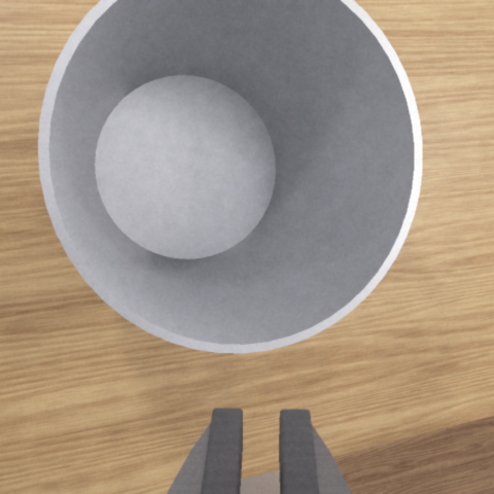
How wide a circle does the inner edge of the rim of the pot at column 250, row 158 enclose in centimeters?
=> 16.3
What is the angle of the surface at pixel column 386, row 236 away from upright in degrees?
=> 4
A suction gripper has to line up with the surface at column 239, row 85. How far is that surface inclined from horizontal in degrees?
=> 77
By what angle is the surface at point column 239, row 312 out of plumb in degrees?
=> 9
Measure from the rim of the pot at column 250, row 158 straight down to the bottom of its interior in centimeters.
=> 13.5
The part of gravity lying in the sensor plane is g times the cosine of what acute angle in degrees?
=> 73
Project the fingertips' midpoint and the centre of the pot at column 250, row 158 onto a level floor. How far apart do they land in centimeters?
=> 7.4
